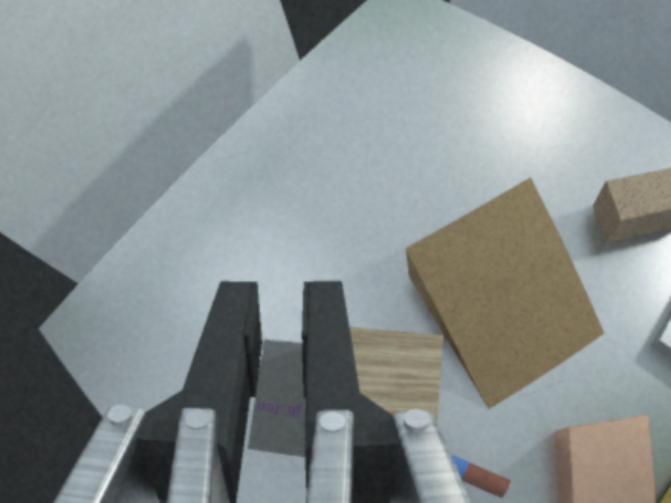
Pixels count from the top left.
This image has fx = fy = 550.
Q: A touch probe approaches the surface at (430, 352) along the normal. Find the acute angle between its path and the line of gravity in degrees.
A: 10 deg
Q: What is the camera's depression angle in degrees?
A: 66 deg
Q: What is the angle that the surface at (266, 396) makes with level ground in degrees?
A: 0 deg
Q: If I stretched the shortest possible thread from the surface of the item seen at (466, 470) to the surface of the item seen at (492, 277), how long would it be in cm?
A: 4 cm
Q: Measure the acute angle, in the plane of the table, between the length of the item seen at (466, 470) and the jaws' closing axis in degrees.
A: 30 deg
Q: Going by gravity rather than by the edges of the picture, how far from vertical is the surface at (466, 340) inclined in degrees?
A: 64 deg
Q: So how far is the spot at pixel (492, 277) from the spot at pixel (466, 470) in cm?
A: 14 cm
